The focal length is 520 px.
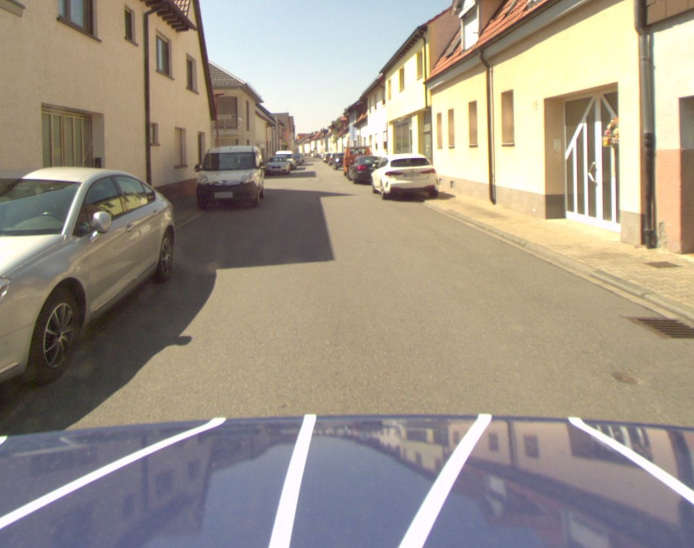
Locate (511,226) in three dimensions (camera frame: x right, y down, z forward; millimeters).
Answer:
(3449, -1070, 11295)

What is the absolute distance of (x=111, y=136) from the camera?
1100 cm

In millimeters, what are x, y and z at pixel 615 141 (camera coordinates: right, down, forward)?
(4341, -2182, 8474)

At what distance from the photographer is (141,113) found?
12792 mm

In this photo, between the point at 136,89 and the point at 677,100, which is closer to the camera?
the point at 677,100

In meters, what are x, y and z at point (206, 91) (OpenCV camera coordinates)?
(-6.06, -7.74, 20.66)

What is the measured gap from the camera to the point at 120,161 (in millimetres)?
11623

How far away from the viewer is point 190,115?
1807 centimetres

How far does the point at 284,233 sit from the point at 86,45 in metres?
5.57

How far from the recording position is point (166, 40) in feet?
48.4

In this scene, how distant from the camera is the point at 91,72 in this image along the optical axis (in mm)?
9771

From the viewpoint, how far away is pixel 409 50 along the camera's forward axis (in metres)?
23.3

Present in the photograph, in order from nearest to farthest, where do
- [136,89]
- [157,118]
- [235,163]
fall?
[136,89] → [157,118] → [235,163]

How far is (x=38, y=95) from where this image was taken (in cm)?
790

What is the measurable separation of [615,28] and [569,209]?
405 centimetres

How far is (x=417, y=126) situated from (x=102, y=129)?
1588 cm

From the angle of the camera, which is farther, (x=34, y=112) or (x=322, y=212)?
(x=322, y=212)

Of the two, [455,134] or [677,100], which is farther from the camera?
[455,134]

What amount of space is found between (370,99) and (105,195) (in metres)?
39.6

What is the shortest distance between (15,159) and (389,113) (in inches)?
1030

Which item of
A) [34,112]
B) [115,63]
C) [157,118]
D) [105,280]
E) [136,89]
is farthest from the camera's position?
[157,118]

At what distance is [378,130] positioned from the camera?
123 feet

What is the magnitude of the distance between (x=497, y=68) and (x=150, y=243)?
1032 centimetres
